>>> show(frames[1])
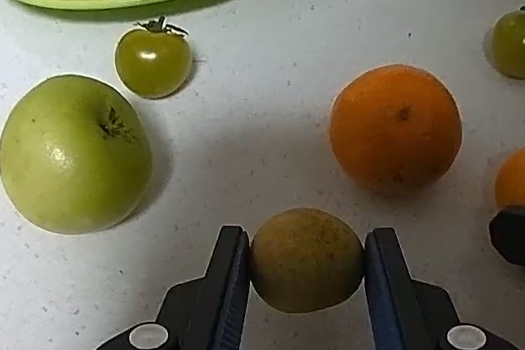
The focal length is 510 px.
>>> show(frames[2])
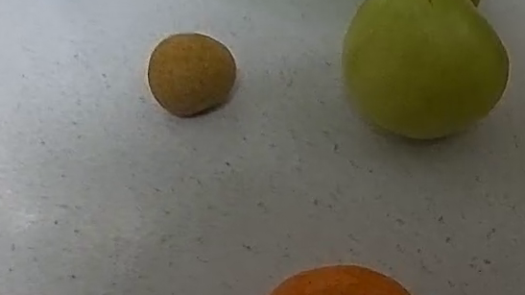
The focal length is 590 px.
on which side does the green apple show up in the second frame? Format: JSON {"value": "right"}
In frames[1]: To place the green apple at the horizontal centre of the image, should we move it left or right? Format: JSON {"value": "right"}
